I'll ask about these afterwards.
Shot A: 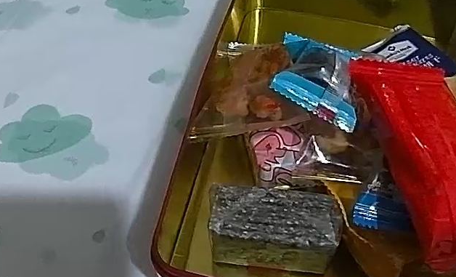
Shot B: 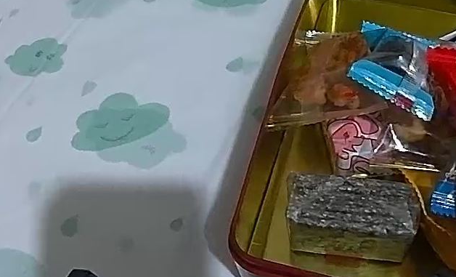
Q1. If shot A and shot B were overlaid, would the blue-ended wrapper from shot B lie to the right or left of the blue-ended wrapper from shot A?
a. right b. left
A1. a

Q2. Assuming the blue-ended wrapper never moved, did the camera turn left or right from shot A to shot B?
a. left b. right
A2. a

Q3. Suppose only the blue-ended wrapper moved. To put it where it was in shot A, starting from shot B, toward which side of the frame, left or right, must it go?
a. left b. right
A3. a

